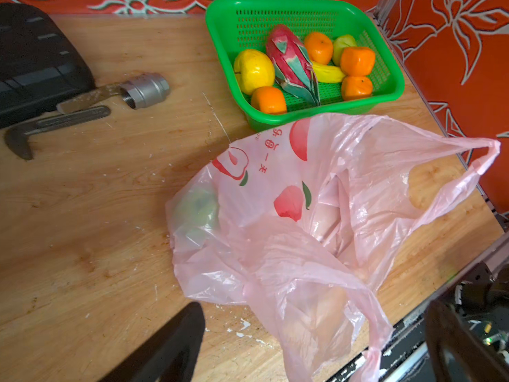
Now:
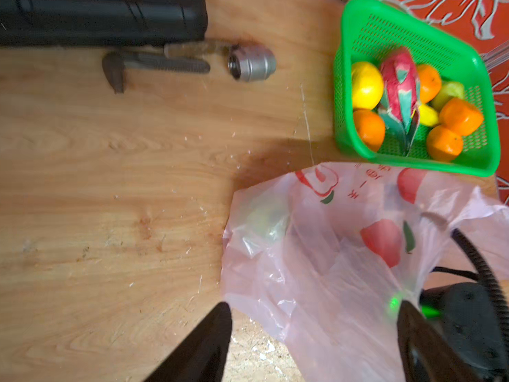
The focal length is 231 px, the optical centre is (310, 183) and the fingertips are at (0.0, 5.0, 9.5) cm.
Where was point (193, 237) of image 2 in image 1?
[137, 255]
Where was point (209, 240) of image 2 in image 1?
[154, 252]
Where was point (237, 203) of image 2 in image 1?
[170, 210]
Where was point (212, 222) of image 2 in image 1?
[152, 235]
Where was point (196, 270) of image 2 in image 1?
[149, 281]
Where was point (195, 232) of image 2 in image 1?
[138, 249]
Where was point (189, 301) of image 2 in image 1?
[150, 310]
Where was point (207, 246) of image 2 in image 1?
[153, 258]
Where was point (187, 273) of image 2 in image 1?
[140, 287]
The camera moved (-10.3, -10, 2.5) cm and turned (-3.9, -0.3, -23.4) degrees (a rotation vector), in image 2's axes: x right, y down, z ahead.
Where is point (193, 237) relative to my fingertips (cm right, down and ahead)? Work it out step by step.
In image 1: (137, 255)
Lens distortion: small
Without the rotation = (137, 255) rotated by (3.9, 0.3, 23.4) degrees = (129, 165)
Disparity in y = 165 − 237 = -72 px
Pixels from centre = 165 − 183 = -18 px
Depth = (focal length × move down − pixels from centre × move ahead) ÷ disparity = (231 × (-10) − (-18) × 2.5) ÷ (-72) = (-2310 − (-45)) ÷ (-72) = -2265 ÷ (-72) = 31.5 cm
Right of the camera ≈ -16.1 cm
Down from the camera ≈ 7.0 cm
From the fingertips = (right, down, depth) − fingertips = (-16.1, 7.0, 31.5) − (0.0, 5.0, 9.5) = (-16.1, 2.0, 22.0) cm
Is that point where the fingertips would close? no
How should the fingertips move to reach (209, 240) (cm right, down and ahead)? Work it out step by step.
In image 1: (154, 252)
Lens distortion: small
Without the rotation = (154, 252) rotated by (3.9, 0.3, 23.4) degrees = (146, 169)
Disparity in y = 169 − 240 = -71 px
Pixels from centre = 169 − 183 = -14 px
Depth = (focal length × move down − pixels from centre × move ahead) ÷ disparity = (231 × (-10) − (-14) × 2.5) ÷ (-71) = (-2310 − (-35)) ÷ (-71) = -2275 ÷ (-71) = 32.0 cm
Right of the camera ≈ -14.2 cm
Down from the camera ≈ 7.5 cm
From the fingertips = (right, down, depth) − fingertips = (-14.2, 7.5, 32.0) − (0.0, 5.0, 9.5) = (-14.2, 2.5, 22.5) cm
Is that point where the fingertips would close? no
